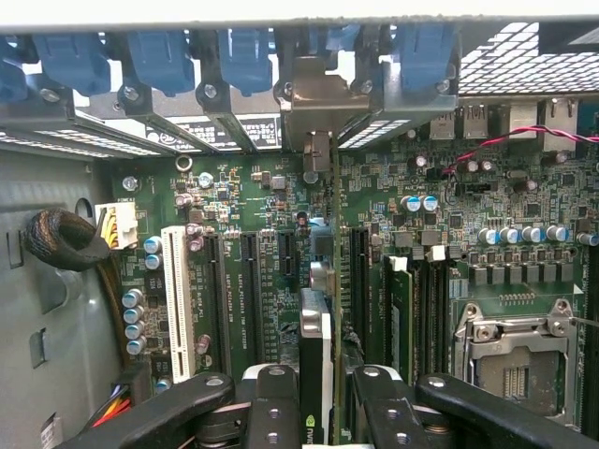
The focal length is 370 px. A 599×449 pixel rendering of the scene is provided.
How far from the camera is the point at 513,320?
0.714ft

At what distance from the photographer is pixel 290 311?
21.5cm

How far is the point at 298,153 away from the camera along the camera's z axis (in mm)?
204

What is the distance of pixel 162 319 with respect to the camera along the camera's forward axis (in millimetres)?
212

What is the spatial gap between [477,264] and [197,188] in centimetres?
16.7

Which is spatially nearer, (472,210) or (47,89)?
(47,89)

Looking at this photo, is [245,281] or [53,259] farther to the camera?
[245,281]

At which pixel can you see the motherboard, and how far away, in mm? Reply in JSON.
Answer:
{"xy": [252, 215], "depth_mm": 208}

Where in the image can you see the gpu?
[316,326]

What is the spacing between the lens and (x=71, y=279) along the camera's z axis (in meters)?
0.169

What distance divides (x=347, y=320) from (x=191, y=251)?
97mm

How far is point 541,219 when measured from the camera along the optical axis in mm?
214

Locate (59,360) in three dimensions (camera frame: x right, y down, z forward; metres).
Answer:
(-0.107, 0.059, 0.164)

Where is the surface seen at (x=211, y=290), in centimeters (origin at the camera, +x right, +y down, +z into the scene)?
(-5.0, 3.5, 21.1)

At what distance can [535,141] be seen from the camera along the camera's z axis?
0.609 feet

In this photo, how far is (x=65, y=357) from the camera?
16.8cm

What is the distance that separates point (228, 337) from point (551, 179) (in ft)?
0.686

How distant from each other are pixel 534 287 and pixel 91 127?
0.240 m

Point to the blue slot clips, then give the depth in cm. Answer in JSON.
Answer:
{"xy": [242, 55], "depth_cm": 8.4}

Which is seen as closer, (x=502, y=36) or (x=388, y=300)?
(x=502, y=36)
